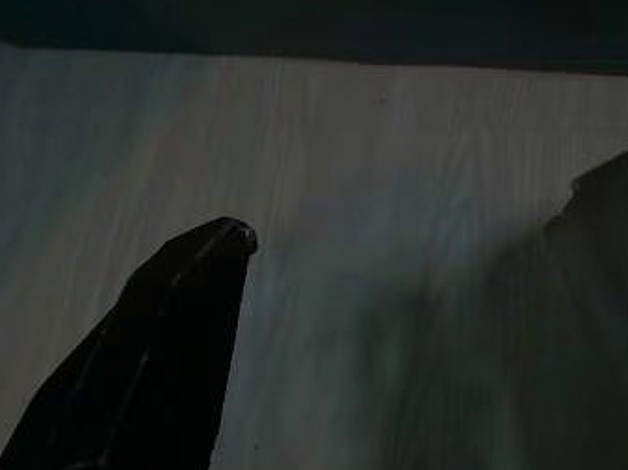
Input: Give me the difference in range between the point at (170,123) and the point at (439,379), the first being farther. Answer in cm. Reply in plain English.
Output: Roughly 13.9 centimetres.
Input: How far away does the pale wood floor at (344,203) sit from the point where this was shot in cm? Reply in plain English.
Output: Around 54.5 centimetres.
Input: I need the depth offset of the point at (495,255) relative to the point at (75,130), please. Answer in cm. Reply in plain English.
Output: My estimate is -18.5 centimetres.
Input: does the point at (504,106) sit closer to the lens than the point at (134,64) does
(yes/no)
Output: Yes.
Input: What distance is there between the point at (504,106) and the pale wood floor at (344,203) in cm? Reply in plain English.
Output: Close to 13.2 centimetres.
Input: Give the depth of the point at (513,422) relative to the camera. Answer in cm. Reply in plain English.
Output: Roughly 45.9 centimetres from the viewpoint.
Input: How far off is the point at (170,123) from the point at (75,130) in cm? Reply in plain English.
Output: Roughly 10.0 centimetres in a straight line.
